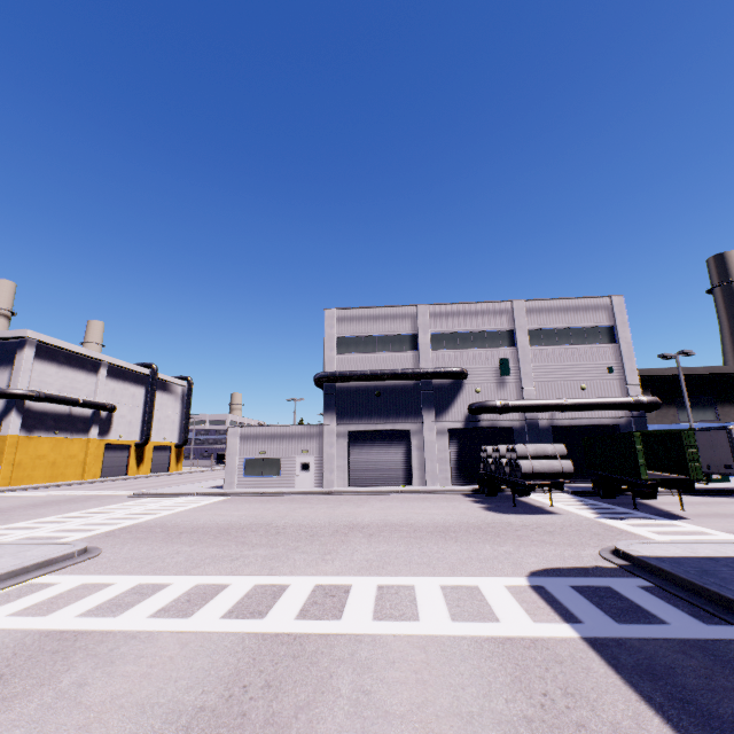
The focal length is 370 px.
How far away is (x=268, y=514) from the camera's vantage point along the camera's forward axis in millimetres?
18312

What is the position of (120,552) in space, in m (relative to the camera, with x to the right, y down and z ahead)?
(-7.75, 5.84, 11.56)

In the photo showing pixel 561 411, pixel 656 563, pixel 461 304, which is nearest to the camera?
pixel 656 563

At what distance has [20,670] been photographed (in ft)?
17.1

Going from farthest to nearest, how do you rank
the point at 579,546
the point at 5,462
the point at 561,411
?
the point at 5,462 > the point at 561,411 > the point at 579,546

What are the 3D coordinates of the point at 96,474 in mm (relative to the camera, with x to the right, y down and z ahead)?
(-34635, 13751, 47062)

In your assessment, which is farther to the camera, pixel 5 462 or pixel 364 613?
pixel 5 462

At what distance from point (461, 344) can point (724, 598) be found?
24.9 meters

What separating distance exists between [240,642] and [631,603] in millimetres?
7184

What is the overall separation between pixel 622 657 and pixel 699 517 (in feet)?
47.8

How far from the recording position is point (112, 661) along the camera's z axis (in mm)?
5391

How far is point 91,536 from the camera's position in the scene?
1401 centimetres

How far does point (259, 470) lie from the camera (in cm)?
2970

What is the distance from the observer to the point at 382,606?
7141 mm

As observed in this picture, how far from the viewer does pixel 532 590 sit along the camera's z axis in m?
7.81

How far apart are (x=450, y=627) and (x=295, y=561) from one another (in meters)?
5.35

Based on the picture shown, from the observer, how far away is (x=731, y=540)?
10.4 m

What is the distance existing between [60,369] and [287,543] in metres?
44.8

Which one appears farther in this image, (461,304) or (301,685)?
(461,304)

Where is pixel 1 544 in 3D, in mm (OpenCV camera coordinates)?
(-11695, 5673, 11750)

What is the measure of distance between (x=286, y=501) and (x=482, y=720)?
20512 mm

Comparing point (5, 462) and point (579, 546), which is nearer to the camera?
point (579, 546)

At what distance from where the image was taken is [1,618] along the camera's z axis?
6.90m
